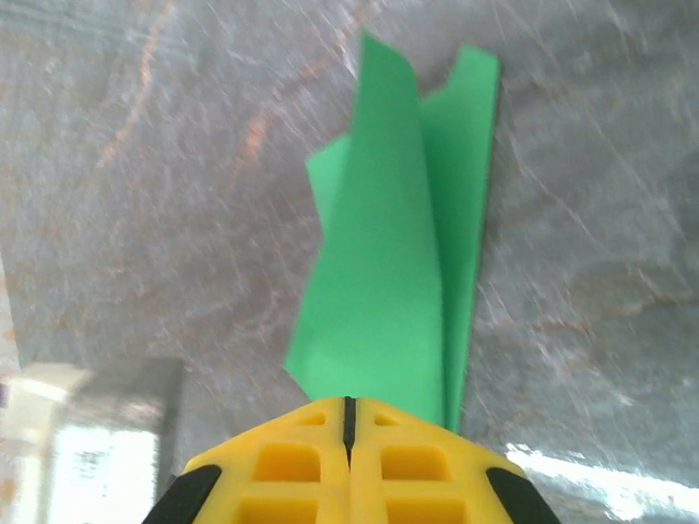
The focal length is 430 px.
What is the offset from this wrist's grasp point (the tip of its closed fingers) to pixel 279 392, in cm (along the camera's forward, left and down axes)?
(11.1, 3.6, 2.9)

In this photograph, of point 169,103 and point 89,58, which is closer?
point 169,103

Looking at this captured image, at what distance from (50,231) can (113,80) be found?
20.2 cm

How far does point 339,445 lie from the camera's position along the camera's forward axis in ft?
0.23

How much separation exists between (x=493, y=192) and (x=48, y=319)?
485 mm

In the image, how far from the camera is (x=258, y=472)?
68 millimetres

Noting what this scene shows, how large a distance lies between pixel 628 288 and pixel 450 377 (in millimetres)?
60

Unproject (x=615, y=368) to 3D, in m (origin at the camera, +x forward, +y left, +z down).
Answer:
(0.112, -0.069, 0.029)

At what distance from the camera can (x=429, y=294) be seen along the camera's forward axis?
136mm

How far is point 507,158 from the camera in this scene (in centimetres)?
12.4

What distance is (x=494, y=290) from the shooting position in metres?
0.13

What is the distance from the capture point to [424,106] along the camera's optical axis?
13.8 centimetres

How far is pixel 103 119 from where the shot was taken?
0.30 m

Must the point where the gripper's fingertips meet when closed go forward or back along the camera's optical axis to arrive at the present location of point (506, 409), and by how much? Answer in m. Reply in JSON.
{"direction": "forward", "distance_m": 0.039}

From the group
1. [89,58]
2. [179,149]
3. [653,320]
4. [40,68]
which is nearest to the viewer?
[653,320]

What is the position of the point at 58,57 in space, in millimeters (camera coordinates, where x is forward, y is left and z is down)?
(341, 238, -162)

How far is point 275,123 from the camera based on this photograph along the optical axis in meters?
0.18

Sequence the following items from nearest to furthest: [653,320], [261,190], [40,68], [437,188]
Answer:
[653,320], [437,188], [261,190], [40,68]

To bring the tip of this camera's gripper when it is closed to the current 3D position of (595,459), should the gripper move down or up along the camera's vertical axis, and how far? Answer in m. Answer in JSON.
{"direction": "down", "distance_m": 0.021}

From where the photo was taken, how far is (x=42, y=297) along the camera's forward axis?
44.9 cm

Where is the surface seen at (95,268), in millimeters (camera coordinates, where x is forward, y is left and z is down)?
(340, 207, 8)

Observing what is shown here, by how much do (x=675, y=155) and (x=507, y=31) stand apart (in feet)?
0.18

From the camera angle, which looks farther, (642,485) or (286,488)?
(642,485)

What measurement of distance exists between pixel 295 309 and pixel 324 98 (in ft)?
0.29

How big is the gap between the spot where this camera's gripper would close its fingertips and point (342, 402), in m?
0.01

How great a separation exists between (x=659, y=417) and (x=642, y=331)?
22mm

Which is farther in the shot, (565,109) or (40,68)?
(40,68)
